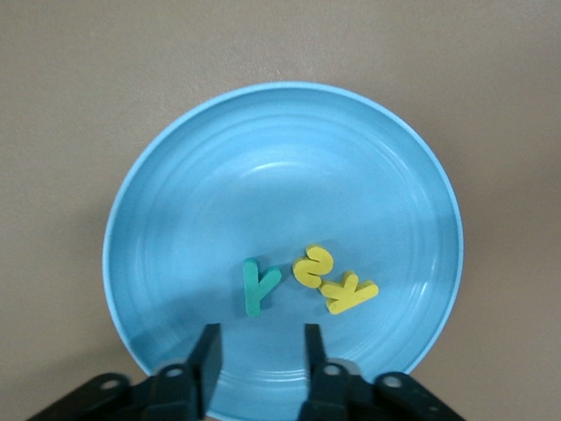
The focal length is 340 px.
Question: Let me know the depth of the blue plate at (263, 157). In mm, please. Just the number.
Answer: 189

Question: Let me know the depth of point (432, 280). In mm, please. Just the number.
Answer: 206

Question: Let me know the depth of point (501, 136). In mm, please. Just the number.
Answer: 212

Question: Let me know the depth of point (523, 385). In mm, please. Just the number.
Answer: 249

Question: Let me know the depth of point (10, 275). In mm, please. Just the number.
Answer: 191

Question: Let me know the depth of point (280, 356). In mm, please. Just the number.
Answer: 212

